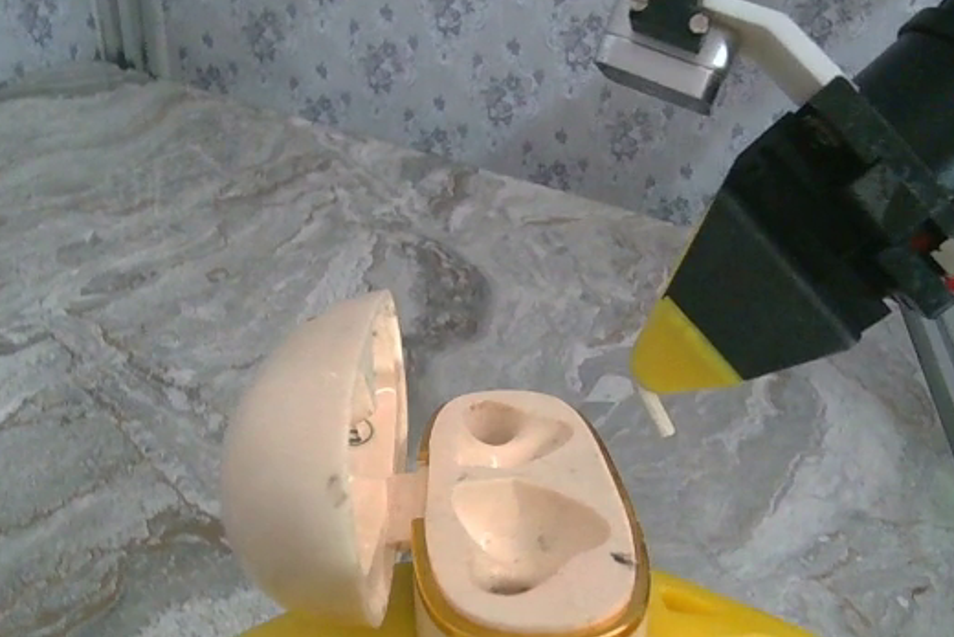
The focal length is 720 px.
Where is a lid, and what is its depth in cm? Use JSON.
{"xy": [314, 448], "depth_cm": 6.3}
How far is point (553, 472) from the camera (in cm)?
7.4
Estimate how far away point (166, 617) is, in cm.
25.5
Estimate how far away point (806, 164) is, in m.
0.186
